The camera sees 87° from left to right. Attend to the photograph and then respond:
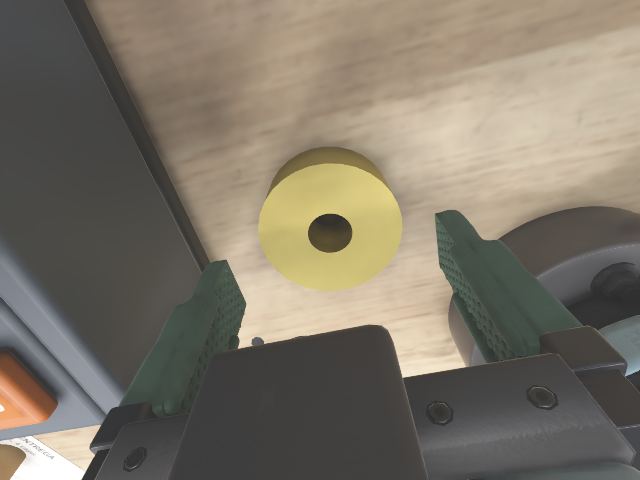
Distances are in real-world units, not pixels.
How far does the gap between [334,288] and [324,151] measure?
81 millimetres

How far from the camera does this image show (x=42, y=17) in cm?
13.2

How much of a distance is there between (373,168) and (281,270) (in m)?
0.079

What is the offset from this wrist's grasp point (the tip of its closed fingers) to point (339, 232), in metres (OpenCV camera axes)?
(0.006, -0.015, 0.054)

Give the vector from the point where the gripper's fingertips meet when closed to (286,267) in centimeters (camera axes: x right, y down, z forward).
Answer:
(-2.6, 0.6, 4.2)

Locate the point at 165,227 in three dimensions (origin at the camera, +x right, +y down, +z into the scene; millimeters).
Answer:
(-85, -7, 186)

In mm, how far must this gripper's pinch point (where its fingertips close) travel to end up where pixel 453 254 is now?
56

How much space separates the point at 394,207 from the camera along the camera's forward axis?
7.11 inches

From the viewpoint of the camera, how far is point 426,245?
23.1 centimetres

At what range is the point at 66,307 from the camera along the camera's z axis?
11.6 centimetres

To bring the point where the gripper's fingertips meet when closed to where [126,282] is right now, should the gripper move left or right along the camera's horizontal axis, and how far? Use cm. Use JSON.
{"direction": "left", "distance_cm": 9.0}

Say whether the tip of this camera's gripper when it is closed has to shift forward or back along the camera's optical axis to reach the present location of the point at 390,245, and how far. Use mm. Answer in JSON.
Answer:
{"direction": "forward", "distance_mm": 34}

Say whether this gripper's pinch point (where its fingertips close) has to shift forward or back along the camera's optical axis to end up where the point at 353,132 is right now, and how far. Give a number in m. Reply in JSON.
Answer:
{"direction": "forward", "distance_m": 0.037}

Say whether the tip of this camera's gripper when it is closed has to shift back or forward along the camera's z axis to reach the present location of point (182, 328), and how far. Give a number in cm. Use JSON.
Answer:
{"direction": "back", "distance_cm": 4.0}

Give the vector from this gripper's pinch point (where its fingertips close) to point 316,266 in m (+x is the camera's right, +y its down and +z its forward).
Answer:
(-0.008, 0.005, 0.041)

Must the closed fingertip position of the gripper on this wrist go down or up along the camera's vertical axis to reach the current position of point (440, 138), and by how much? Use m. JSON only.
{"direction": "up", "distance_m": 0.069}

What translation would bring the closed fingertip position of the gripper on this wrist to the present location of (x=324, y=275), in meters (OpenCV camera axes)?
(-0.004, 0.011, 0.044)

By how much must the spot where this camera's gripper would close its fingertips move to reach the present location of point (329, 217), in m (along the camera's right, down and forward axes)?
(0.000, -0.025, 0.063)

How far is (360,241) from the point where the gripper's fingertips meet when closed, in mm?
38

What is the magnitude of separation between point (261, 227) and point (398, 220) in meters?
0.075
